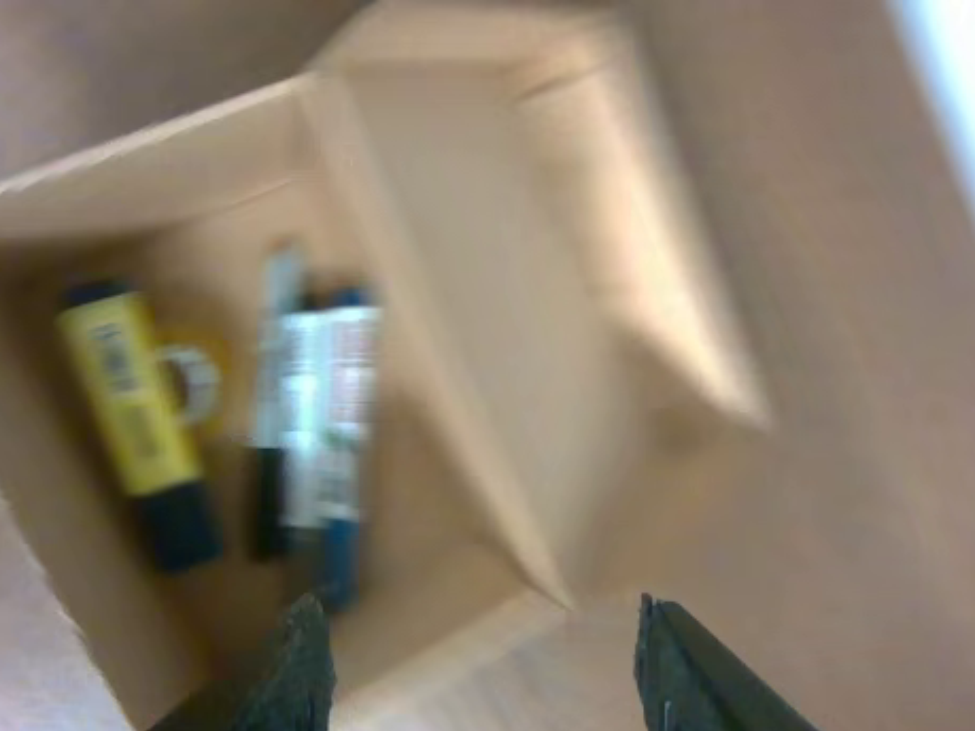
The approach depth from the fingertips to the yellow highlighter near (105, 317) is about 17.4 cm.
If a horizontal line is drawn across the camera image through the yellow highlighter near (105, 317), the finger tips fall below it.
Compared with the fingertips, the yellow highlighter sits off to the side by 14.7 cm left.
